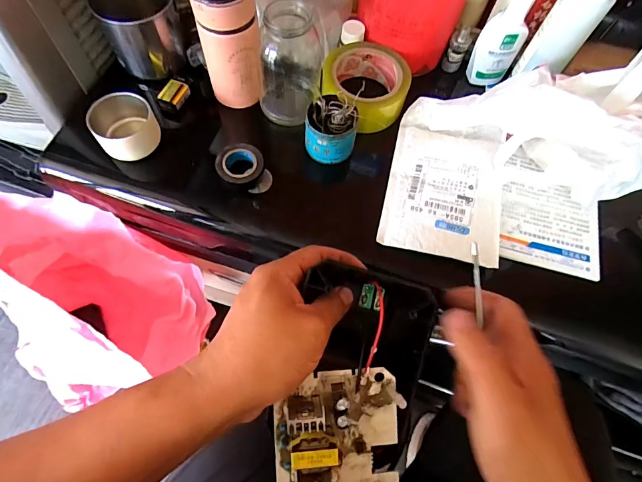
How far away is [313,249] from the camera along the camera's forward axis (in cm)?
29.0

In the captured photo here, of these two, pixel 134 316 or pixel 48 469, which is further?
pixel 134 316

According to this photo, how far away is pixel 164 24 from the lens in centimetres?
45.3

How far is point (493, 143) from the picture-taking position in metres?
0.465

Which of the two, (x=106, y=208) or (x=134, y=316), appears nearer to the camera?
(x=106, y=208)

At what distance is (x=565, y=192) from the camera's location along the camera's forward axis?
17.65 inches

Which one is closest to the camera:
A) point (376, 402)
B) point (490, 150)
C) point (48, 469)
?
point (48, 469)

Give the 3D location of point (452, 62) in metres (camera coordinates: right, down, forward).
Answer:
(0.177, -0.240, 0.525)

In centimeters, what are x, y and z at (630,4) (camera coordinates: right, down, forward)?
(34.8, -26.6, 43.9)

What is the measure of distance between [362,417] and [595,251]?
33.3cm

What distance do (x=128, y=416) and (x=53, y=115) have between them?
412 millimetres

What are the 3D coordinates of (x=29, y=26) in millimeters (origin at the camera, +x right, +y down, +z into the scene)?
(-297, -219, 398)

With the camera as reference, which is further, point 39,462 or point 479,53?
point 479,53

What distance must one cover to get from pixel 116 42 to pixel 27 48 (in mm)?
88

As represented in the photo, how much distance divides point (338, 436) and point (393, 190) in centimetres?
27.3

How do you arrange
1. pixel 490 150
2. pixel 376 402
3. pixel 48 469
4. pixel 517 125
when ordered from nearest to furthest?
1. pixel 48 469
2. pixel 376 402
3. pixel 517 125
4. pixel 490 150

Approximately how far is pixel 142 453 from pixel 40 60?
1.415 feet

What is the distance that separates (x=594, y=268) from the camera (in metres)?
0.417

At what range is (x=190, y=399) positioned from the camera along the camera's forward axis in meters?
0.209

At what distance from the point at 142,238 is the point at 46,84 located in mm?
203

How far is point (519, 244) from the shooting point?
16.84 inches

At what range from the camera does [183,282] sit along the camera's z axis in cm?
54.2

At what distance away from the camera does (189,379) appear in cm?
21.7
